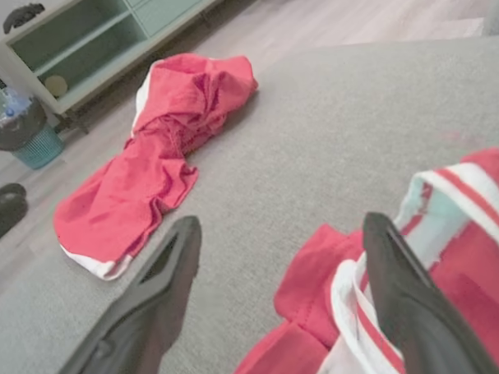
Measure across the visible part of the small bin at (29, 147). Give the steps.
True size ≈ 22.7 cm
Endpoints: (12, 120), (42, 166)
Size in the image = √((42 - 12)² + (166 - 120)²) = 55 px
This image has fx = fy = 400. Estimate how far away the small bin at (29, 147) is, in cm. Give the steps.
Depth = focal length · true size / size in the image = 400 · 22.7 / 55 = 165.1 cm
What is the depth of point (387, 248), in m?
0.091
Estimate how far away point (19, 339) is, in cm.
33.0
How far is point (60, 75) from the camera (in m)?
1.872
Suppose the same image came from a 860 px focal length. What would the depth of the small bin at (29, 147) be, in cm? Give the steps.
Depth = focal length · true size / size in the image = 860 · 22.7 / 55 = 354.9 cm
